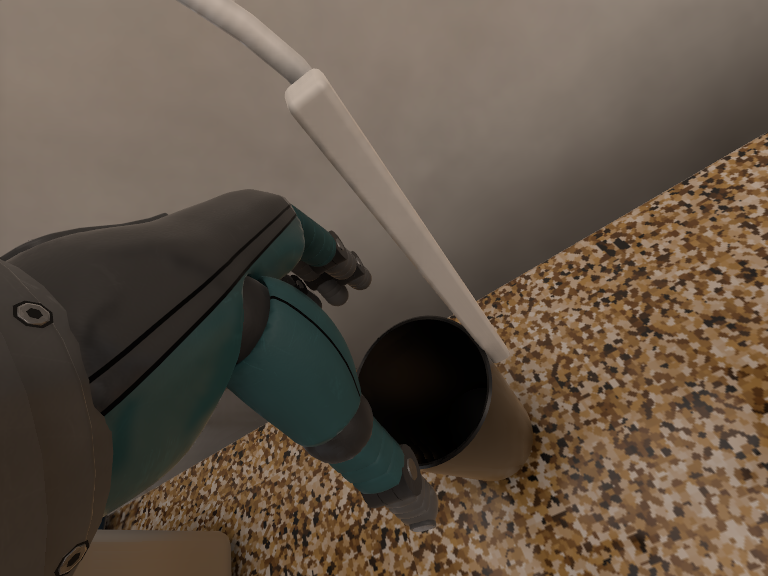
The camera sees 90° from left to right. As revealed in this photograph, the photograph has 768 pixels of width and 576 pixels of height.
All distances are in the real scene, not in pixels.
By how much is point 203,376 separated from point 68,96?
43.3cm

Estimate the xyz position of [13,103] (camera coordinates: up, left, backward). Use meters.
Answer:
(0.167, 0.336, -0.346)

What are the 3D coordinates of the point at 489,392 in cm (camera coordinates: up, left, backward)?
(-4.6, -4.7, -16.9)

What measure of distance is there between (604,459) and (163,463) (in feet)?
0.84

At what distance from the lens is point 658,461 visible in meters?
0.22

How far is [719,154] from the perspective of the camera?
0.68 meters

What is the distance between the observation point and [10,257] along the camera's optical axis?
0.211ft

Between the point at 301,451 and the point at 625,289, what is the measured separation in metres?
0.30

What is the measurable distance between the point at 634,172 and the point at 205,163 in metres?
0.67

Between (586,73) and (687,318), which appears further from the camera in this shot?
(586,73)

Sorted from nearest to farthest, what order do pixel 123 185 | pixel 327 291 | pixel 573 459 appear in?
pixel 327 291, pixel 573 459, pixel 123 185

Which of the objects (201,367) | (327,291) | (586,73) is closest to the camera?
(201,367)

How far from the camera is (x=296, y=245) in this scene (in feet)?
0.40

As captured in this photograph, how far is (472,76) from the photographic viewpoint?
0.45m

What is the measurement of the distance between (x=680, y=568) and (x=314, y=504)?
24.4 centimetres

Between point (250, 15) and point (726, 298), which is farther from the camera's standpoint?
point (726, 298)

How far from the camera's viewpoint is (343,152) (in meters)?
0.09

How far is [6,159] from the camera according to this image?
0.38 meters

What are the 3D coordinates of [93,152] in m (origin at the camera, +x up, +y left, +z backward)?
(0.139, 0.299, -0.392)

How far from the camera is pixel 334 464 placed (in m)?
0.11

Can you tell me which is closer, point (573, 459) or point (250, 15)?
point (250, 15)

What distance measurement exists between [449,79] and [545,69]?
0.13 m

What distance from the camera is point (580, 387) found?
26.2cm
